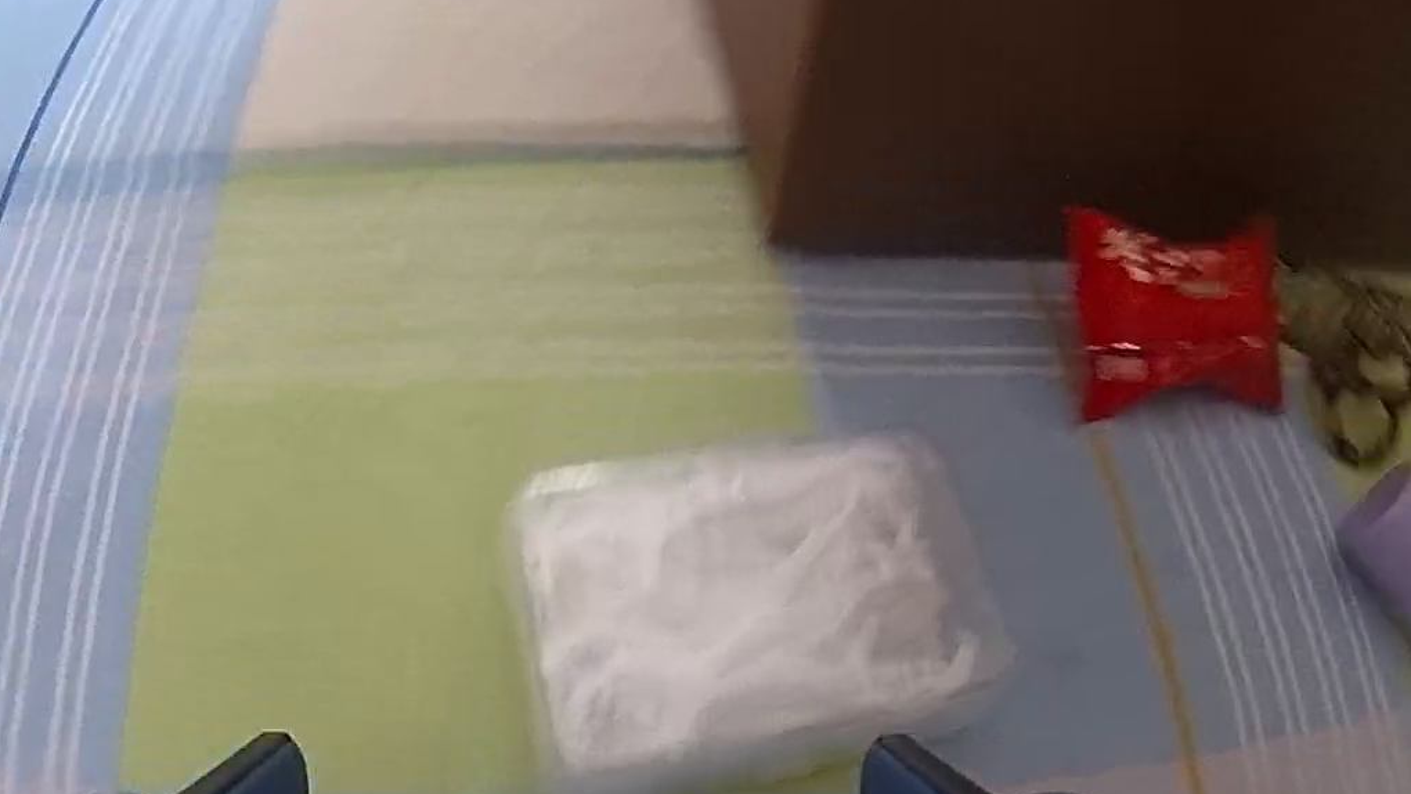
If the aim is to nudge the red snack packet at pixel (1172, 307) so it ends up further from the white plastic packet at pixel (751, 613), should the gripper contact the red snack packet at pixel (1172, 307) on its left or right side from the camera's perspective?
left
Scanning the photo from top to bottom, do you reach the red snack packet at pixel (1172, 307) before the white plastic packet at pixel (751, 613)?
yes
In a left-right flipped copy of this picture, which side would the white plastic packet at pixel (751, 613) be on relative to the red snack packet at pixel (1172, 307), left or right?
right
Imagine arms parked at each side of the frame. Which arm, left or right, would need to stretch less to reach the tall brown box at pixel (1158, 76)?
right
